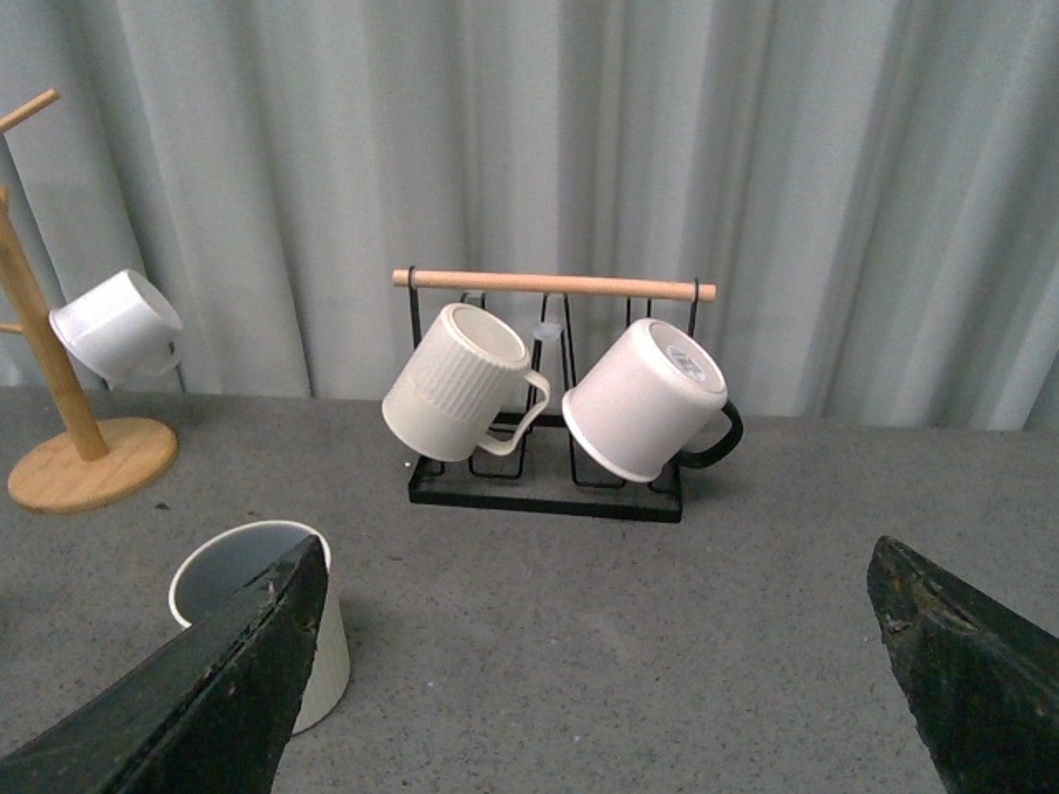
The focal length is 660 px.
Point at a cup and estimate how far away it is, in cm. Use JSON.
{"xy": [442, 404], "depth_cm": 47.6}
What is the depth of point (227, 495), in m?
0.56
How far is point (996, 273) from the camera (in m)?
0.61
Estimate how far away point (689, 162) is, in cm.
56.4
